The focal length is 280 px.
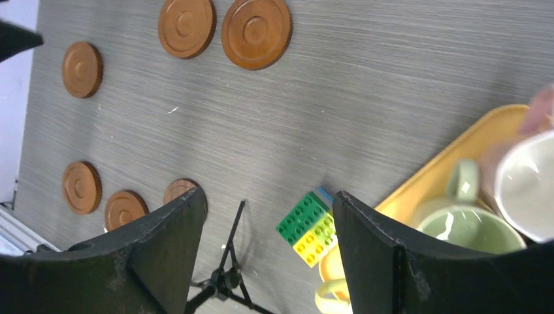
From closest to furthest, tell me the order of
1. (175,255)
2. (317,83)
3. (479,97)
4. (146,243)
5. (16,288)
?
(16,288) → (146,243) → (175,255) → (479,97) → (317,83)

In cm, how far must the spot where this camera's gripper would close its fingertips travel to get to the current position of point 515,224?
19.9

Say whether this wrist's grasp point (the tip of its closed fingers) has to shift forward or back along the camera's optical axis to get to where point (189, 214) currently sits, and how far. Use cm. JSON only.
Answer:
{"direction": "back", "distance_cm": 2.8}

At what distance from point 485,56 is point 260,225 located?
34.7 cm

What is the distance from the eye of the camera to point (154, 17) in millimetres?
483

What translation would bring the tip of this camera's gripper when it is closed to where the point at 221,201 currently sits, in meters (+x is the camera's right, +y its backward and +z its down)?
(-0.079, -0.300, 0.047)

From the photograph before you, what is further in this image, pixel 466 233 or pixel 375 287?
pixel 466 233

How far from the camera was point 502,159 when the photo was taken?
0.217m

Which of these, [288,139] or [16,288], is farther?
[288,139]

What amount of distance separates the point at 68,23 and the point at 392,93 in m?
0.642

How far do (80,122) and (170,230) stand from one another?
60.4cm

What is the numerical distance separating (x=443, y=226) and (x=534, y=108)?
14.9cm

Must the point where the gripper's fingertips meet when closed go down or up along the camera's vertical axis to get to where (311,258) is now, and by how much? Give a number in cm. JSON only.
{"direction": "down", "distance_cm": 9.8}

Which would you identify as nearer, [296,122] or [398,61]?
[398,61]

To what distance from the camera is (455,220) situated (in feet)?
1.044

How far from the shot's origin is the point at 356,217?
10.7 cm

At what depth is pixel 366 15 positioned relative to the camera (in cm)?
35.0

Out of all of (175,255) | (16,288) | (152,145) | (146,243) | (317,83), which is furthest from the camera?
(152,145)

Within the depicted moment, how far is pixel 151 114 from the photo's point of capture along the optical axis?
1.628 feet

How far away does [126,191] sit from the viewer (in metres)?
0.524

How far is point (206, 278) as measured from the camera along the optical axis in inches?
18.46

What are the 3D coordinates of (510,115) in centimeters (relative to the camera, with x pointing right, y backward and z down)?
(24.9, -29.4, -4.7)

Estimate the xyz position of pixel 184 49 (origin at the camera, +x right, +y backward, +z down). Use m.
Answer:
(-0.143, -0.450, -0.178)

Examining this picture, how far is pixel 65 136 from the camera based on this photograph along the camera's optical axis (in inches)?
23.48

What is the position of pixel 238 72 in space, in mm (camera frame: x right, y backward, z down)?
(-53, -425, -133)

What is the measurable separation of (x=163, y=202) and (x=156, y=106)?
0.547ft

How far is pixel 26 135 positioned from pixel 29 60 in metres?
0.170
